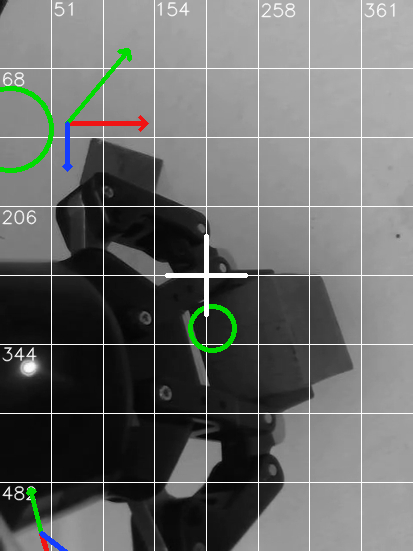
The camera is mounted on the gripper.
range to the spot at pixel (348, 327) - 37.8 centimeters.
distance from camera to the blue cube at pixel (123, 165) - 46.1 centimeters.
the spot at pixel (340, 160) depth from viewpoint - 38.5 centimeters.
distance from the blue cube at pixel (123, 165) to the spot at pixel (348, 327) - 23.5 centimeters.
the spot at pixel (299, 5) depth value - 40.8 centimeters.
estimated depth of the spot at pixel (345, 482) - 37.8 centimeters.
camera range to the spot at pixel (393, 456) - 35.7 centimeters.
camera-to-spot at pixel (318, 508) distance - 39.0 centimeters.
